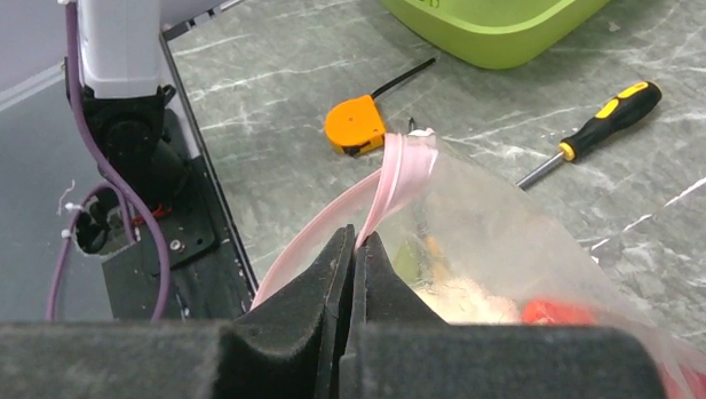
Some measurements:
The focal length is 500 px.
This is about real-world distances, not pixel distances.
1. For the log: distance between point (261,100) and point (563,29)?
32.5 cm
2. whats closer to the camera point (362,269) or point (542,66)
point (362,269)
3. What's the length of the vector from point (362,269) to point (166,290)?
39.7 cm
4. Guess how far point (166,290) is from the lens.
46.1 cm
